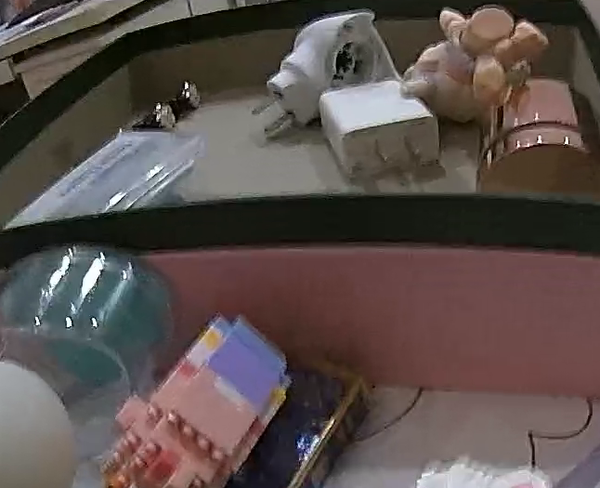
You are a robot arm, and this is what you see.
Operator: is point [30, 229] nearer to camera compared to point [162, 46]
Robot: Yes
Operator: distance camera point [383, 480]
Measure in inches. Round it. Number only.
Robot: 5
Operator: What's the distance to point [559, 32] from the camera position? Measure in inches. Round it. Number only.
Robot: 11
Operator: What's the range from the camera to point [515, 78]? Measure in inches. Round it. Number only.
Robot: 9
Operator: Which is closest to the camera between point [253, 314] and point [86, 175]?
Robot: point [253, 314]
Operator: How long would a straight line from point [559, 32] to point [515, 78] be? Measure in inches. Round it. Number only.
Robot: 4
